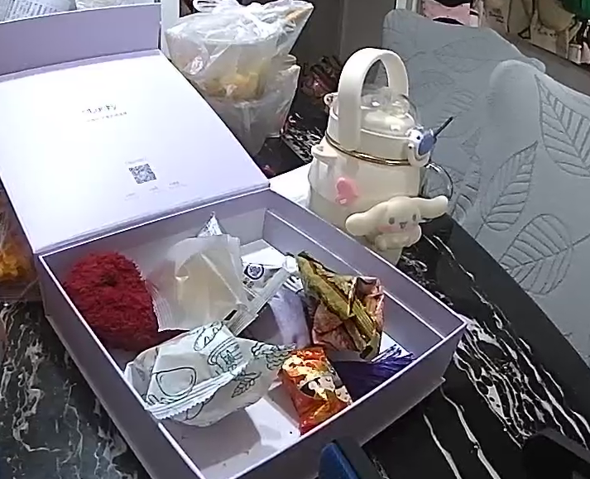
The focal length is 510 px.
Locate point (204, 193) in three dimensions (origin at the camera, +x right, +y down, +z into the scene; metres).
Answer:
(-0.075, -0.039, 0.422)

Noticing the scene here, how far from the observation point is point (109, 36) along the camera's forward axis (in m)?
0.480

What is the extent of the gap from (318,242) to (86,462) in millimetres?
259

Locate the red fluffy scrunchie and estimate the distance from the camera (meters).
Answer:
[112, 294], 0.315 meters

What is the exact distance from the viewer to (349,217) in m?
0.390

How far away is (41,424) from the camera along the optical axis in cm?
27.1

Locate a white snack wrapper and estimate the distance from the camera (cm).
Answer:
[199, 381], 25.6 cm

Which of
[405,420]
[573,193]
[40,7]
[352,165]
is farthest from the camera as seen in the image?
[573,193]

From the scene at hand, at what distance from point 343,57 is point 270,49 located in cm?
217.5

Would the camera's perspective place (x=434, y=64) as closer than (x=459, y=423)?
No

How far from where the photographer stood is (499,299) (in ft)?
1.582

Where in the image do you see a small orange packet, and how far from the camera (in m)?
[315,385], 0.300 m

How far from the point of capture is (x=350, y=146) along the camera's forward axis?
0.392m

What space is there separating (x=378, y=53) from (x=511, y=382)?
278mm

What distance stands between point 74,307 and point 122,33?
33.4cm

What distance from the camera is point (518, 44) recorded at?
7.179 ft

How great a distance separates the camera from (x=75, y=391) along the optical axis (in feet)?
0.985

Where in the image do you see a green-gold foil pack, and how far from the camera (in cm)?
(344, 307), 31.1 cm

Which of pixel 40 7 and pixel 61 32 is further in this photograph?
pixel 40 7

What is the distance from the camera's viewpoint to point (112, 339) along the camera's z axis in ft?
1.028

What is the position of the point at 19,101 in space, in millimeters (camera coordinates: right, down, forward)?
(-242, -135, 404)
